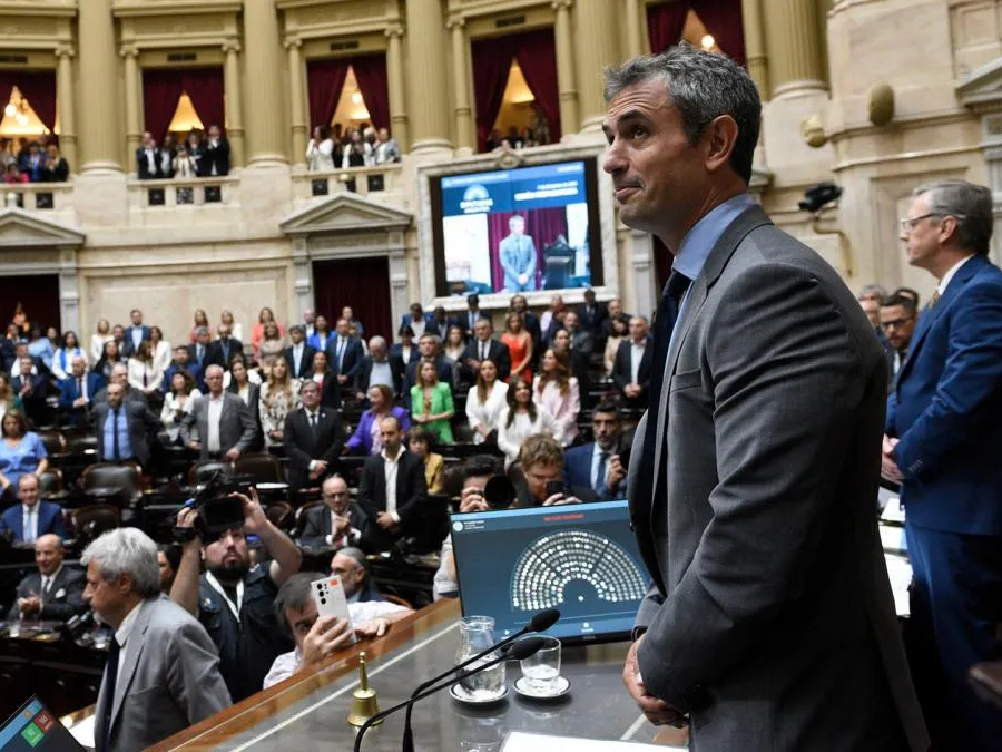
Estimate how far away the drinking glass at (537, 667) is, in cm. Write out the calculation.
Opposite edges: (545, 637), (545, 689)
Real span: about 11.4 cm
Apparent span = 689 - 637 = 52 px
Focal length: about 980 px
Distance from the camera = focal length * real span / apparent span = 980 * 11.4 / 52 = 214.8 cm
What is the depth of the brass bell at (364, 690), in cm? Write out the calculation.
Opposite edges: (365, 652), (351, 726)
Real span: about 15.7 cm
Apparent span = sqrt((365 - 351)^2 + (726 - 652)^2) = 75 px
Distance from the camera = focal length * real span / apparent span = 980 * 15.7 / 75 = 205.1 cm
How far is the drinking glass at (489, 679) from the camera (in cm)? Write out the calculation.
Opposite edges: (479, 615), (479, 703)
Real span: about 19.2 cm
Apparent span = 703 - 615 = 88 px
Distance from the camera = focal length * real span / apparent span = 980 * 19.2 / 88 = 213.8 cm
